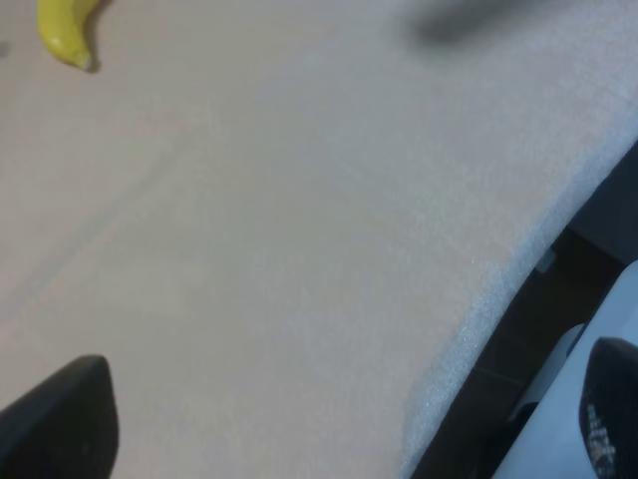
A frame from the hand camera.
**Question:** Depth to the surface at column 535, row 437, please. Reply in plain English.
**Answer:** I'd estimate 50.0 centimetres.

**Question:** Where along the depth axis is the surface at column 103, row 347, counting from the camera? Reply in plain English.
**Answer:** Roughly 34.8 centimetres.

**Question:** how much deeper in the frame is the surface at column 533, row 22 than the surface at column 462, row 246
Reply in plain English.
**Answer:** Around 11.7 centimetres, I think.

**Question:** What depth would a depth sensor at the camera report for the surface at column 115, row 155? Reply in plain English.
**Answer:** Its depth is about 42.0 centimetres.

**Question:** How far are the surface at column 535, row 437 and the surface at column 437, row 352 from each other? Reply in plain English.
**Answer:** 20.6 centimetres or so.

**Question:** Report the depth difference of the surface at column 94, row 40 with respect to the surface at column 437, row 352. Reply in plain English.
**Answer:** Close to 12.3 centimetres.

**Question:** The surface at column 462, row 246 is how far from the surface at column 115, row 155? Reply in plain English.
**Answer:** I get 24.3 centimetres.

